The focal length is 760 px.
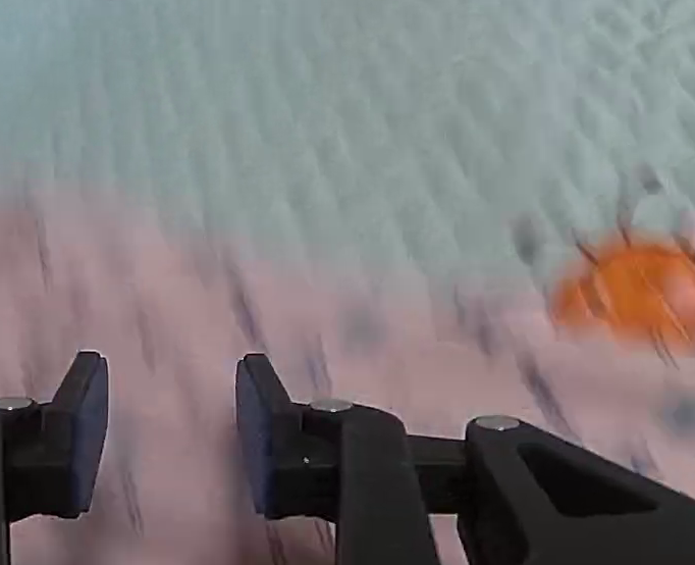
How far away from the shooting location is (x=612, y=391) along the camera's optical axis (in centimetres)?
16.2

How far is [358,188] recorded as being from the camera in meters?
0.22

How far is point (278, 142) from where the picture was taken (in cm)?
23.4

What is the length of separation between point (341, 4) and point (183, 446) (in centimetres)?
19.4

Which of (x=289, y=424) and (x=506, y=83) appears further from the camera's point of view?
(x=506, y=83)

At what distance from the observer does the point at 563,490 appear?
0.282 ft

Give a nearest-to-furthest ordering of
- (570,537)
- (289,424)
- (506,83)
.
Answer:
(570,537) → (289,424) → (506,83)

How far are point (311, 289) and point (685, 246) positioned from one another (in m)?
0.11

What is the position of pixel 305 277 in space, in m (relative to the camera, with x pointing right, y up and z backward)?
(-0.010, 0.001, -0.187)

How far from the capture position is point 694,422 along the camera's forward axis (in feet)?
0.51

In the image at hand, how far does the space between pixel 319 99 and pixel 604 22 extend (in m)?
0.12

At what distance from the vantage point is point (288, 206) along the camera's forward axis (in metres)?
0.21

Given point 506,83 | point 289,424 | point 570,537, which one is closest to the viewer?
point 570,537

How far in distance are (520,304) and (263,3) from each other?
6.80 inches

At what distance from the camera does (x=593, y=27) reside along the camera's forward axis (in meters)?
0.27

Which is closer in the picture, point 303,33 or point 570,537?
point 570,537

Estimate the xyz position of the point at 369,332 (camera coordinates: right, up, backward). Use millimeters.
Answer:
(5, -11, -174)

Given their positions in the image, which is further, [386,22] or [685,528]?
[386,22]

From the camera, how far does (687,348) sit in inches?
7.03

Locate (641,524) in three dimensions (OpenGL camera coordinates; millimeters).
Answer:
(30, -24, -69)

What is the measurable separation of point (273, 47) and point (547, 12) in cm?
10.7

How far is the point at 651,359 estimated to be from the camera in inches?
6.85

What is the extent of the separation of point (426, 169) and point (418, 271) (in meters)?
0.04
